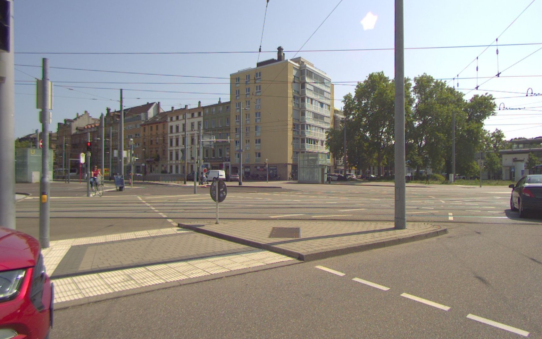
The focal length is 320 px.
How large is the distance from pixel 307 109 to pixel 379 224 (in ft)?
196

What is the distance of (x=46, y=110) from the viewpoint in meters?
6.23

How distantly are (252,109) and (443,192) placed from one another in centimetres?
5012

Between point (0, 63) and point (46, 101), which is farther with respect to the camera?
point (46, 101)

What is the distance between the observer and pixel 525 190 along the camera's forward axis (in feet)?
32.6

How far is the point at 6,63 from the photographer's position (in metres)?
3.70

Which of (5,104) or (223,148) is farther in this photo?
(223,148)

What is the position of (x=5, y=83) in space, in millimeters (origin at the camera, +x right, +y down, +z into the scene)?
(-3099, -967, 3686)

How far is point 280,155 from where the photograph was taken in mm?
62286

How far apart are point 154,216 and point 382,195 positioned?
13.8 meters

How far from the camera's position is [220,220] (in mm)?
8183

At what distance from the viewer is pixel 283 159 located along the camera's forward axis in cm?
6172

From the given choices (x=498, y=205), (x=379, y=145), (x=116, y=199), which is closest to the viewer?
(x=498, y=205)

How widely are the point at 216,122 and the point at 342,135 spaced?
30.8 metres

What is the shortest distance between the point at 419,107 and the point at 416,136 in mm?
5552

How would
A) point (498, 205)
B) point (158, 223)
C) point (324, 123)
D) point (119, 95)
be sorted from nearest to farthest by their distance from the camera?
point (158, 223), point (498, 205), point (119, 95), point (324, 123)

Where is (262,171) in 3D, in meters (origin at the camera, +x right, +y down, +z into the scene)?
(-1.88, 0.33, 65.17)

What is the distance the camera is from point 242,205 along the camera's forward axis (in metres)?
13.0

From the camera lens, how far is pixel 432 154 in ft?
188

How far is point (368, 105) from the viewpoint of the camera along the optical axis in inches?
2288

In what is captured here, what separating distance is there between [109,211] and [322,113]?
64.3 metres

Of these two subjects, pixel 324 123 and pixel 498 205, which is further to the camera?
pixel 324 123

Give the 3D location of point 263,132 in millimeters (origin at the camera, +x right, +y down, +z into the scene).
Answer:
(-1565, -7208, 64837)
